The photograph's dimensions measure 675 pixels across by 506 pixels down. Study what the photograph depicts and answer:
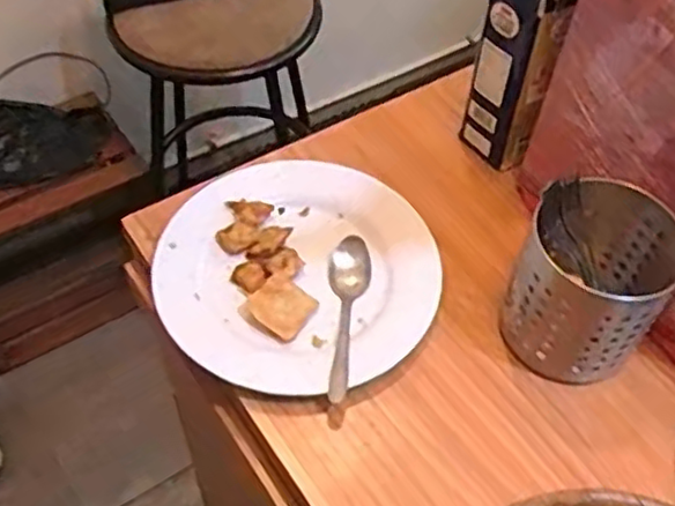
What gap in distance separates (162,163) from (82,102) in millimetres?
240

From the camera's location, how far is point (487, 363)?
0.642 meters

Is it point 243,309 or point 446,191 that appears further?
point 446,191

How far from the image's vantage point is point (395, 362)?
0.629 meters

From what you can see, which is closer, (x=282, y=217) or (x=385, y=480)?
(x=385, y=480)

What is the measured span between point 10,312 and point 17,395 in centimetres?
21.4

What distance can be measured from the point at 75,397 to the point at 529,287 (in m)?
1.504

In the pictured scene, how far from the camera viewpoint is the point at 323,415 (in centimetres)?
61.0

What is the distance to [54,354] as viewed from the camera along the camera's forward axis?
1.855 m

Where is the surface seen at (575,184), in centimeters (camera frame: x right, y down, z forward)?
(19.6, -5.7, 61.6)

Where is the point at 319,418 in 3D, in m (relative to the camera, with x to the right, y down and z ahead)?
(-0.014, 0.134, 0.610)

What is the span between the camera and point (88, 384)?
1839 millimetres

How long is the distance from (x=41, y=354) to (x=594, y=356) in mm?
1606

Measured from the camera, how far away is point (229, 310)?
2.190ft

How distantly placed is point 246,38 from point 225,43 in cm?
4.6

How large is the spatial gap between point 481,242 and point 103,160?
1102 mm

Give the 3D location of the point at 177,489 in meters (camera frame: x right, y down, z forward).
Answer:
(-0.334, 0.493, 1.579)

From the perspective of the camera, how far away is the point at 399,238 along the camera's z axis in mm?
711

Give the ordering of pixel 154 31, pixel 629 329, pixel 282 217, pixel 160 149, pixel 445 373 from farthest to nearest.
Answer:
1. pixel 160 149
2. pixel 154 31
3. pixel 282 217
4. pixel 445 373
5. pixel 629 329

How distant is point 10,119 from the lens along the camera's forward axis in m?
1.683

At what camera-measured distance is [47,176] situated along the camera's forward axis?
5.333 ft

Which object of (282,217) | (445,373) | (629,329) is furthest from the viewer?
(282,217)

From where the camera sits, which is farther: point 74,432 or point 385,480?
point 74,432
